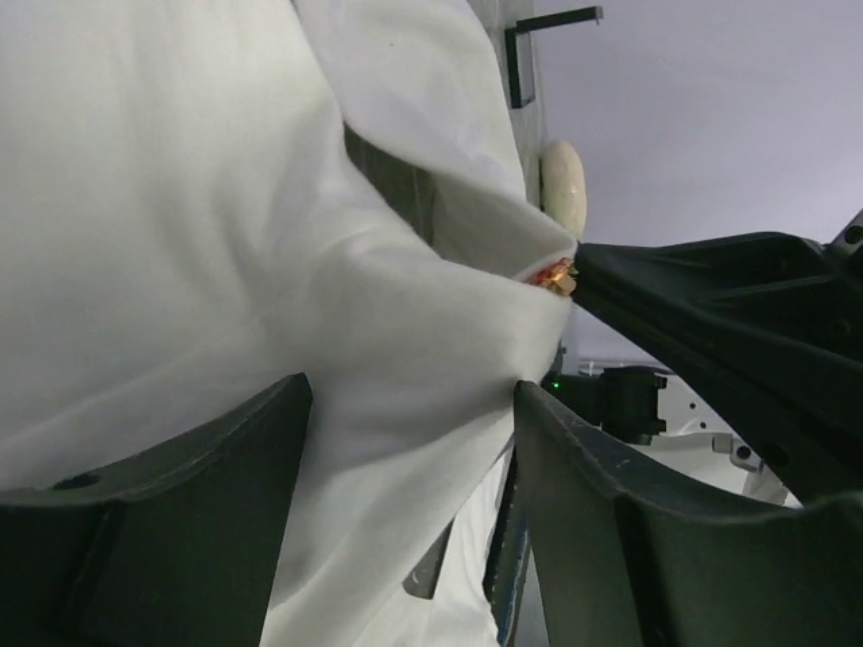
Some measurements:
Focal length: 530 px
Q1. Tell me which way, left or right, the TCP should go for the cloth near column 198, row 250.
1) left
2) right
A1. 1)

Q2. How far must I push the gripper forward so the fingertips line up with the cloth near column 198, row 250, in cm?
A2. 1.8 cm

